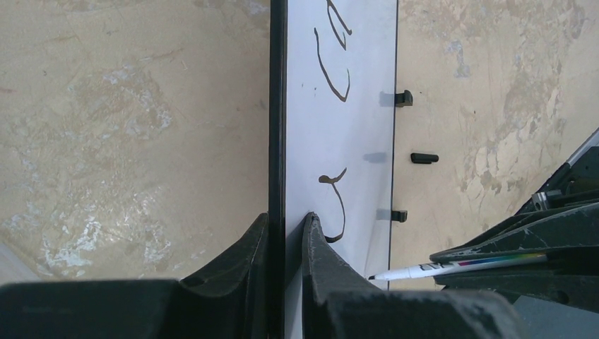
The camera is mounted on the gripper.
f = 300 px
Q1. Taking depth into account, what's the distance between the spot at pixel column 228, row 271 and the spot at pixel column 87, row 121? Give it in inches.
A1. About 11.7 inches

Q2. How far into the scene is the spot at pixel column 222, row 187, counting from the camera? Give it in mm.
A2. About 339 millimeters

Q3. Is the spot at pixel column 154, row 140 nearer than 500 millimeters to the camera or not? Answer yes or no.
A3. Yes

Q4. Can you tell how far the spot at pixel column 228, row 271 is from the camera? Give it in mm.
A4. About 81 millimeters

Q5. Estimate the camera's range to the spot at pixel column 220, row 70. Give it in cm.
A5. About 33.1 centimeters

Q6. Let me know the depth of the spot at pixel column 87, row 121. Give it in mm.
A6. About 295 millimeters

